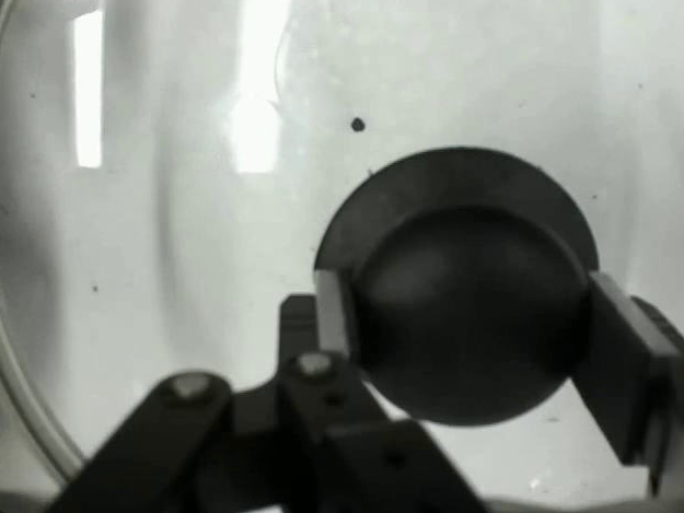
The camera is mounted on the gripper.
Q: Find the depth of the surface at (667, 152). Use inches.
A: ~10.0 in
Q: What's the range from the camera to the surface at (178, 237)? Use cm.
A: ~28.8 cm
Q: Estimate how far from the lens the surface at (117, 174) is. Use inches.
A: ~11.3 in
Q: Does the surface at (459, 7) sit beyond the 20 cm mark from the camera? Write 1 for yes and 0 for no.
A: 1
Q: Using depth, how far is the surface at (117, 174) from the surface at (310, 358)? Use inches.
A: ~7.2 in
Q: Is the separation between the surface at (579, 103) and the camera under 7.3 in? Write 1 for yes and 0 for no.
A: 0
